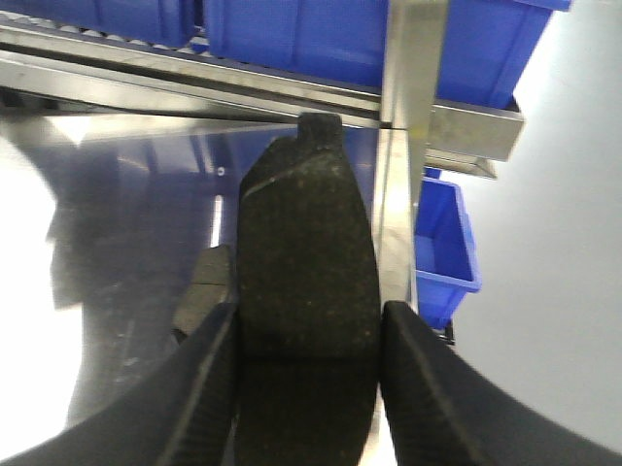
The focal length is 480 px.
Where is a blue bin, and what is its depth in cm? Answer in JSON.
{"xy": [437, 254], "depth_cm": 135.2}
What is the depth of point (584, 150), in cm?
218.8
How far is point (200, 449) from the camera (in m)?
0.080
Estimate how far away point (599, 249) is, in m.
1.665
